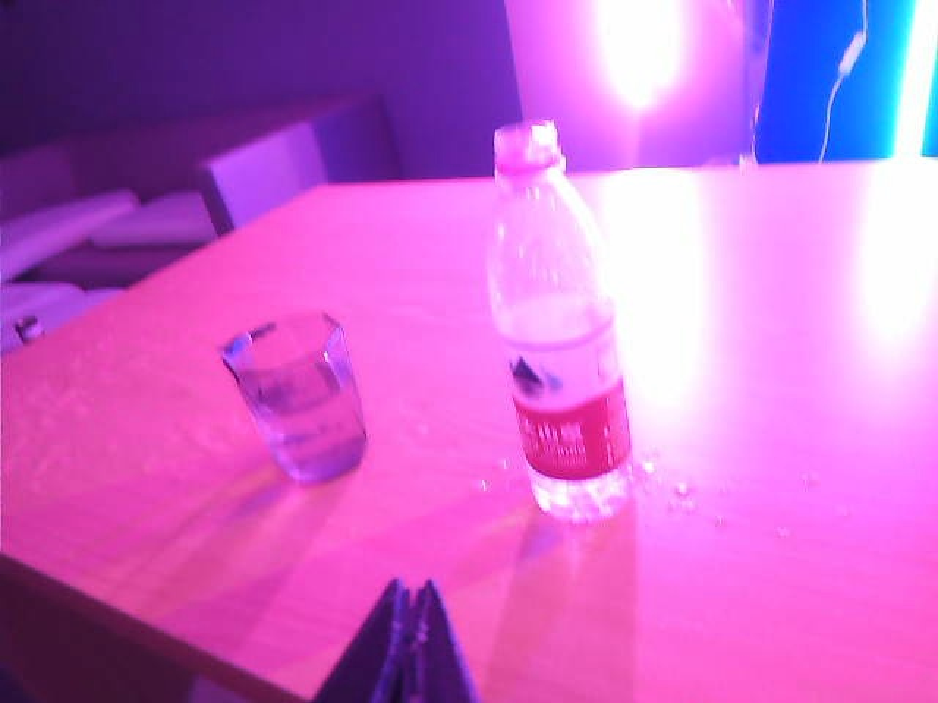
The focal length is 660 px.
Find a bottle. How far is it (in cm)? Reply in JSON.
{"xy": [562, 330], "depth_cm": 33.5}
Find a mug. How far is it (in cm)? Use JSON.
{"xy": [298, 394], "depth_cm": 43.8}
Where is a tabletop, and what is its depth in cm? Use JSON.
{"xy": [790, 322], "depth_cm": 54.0}
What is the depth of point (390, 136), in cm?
247.6
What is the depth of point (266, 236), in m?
1.04
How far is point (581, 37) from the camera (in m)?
1.53
